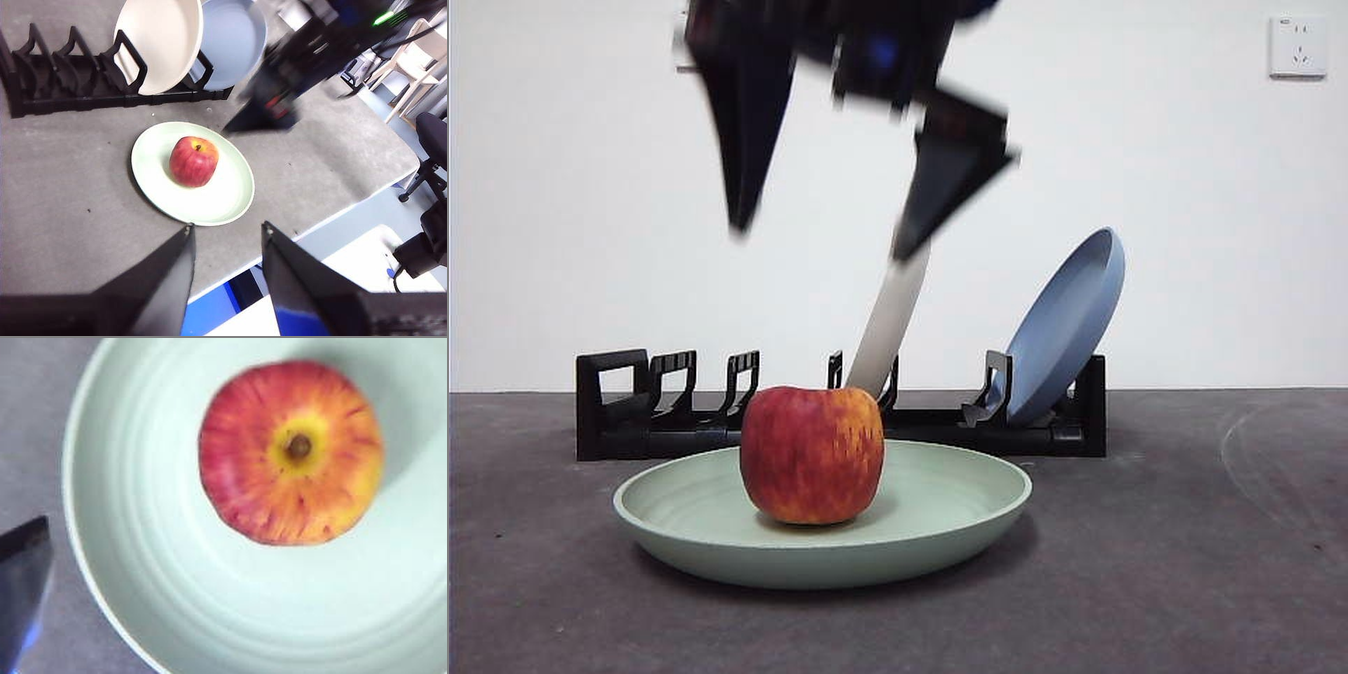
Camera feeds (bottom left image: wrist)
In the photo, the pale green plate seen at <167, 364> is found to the left of the gripper.
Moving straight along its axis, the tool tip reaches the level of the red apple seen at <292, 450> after 74 mm.
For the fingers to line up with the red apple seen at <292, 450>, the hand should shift 7 mm right.
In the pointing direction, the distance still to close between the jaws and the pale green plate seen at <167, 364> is 145 mm.
